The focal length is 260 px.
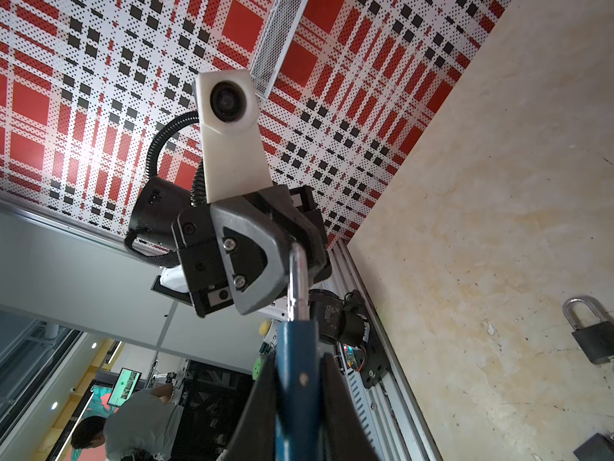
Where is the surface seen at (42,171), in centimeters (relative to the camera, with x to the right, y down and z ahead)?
(-68.3, -14.2, 62.7)

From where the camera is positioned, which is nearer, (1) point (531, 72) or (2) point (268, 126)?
(1) point (531, 72)

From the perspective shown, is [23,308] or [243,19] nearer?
[243,19]

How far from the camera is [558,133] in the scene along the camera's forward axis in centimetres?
37.5

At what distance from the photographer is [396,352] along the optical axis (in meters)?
0.483

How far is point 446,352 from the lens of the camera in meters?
0.404

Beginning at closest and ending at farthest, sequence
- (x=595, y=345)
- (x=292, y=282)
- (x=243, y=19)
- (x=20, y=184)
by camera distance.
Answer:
(x=292, y=282) → (x=595, y=345) → (x=243, y=19) → (x=20, y=184)

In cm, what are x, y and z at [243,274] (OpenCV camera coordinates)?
(-3.8, 2.4, 15.0)

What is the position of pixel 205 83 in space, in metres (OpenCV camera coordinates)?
(-0.058, -0.078, 0.143)

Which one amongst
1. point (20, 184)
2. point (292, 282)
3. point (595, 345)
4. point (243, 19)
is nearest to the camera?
point (292, 282)

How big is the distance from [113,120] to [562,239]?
866mm

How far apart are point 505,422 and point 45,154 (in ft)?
3.320

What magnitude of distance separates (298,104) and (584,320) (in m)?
0.609

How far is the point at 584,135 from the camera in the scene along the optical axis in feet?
1.135

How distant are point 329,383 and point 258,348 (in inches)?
41.69

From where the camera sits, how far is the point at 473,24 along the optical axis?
0.614m

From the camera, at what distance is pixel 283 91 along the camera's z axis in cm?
62.3

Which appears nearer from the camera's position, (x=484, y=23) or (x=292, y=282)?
(x=292, y=282)

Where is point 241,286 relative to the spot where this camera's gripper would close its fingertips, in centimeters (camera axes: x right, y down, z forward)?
(-3.2, -1.8, 5.4)

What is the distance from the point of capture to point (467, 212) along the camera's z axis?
1.499 feet

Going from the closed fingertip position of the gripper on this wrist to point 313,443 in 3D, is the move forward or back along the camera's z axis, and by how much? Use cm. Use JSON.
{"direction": "back", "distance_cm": 3.2}

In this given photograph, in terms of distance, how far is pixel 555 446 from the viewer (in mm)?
273

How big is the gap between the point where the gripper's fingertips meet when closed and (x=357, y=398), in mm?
505

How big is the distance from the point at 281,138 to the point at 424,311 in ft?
1.628

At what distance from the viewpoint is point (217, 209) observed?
146 millimetres

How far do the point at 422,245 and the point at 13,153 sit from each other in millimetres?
981

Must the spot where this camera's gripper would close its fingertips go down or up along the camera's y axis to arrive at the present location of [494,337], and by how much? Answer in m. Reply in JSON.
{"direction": "down", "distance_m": 0.083}
